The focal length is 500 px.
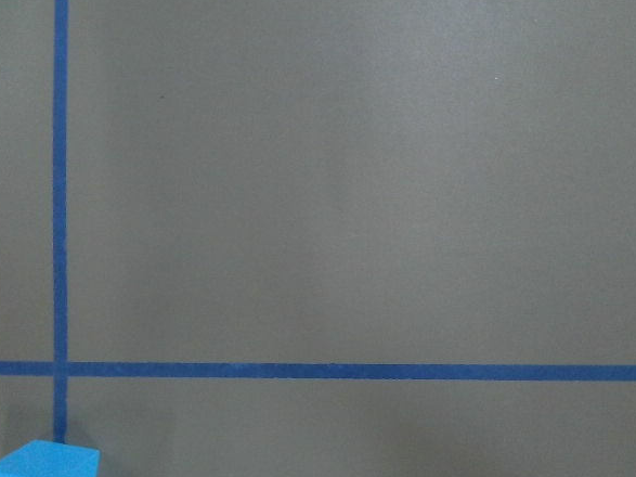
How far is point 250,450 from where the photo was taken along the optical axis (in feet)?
1.09

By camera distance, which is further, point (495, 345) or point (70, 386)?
point (70, 386)

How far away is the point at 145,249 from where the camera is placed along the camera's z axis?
341mm

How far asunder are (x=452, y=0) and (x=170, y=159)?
0.708ft

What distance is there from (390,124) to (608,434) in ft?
0.79

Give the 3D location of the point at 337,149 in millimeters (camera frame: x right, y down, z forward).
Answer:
(13, -60, 332)

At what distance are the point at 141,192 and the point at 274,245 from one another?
100 mm

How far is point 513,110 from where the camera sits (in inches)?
12.75

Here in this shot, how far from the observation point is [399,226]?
0.33 meters

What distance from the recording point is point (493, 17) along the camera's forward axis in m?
0.33

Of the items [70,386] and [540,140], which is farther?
[70,386]

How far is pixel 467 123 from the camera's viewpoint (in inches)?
12.83

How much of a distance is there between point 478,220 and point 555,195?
5.1cm

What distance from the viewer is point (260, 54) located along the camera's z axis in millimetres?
338

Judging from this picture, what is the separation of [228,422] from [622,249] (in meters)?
0.28

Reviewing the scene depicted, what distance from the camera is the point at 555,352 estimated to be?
31.9 cm

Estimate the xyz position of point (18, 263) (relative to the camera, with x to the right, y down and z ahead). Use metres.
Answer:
(-0.210, 0.018, 0.348)

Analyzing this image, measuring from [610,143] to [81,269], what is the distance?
36.0 cm

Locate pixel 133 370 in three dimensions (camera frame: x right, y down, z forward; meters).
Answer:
(-0.125, 0.090, 0.340)

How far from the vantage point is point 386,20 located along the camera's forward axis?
331mm
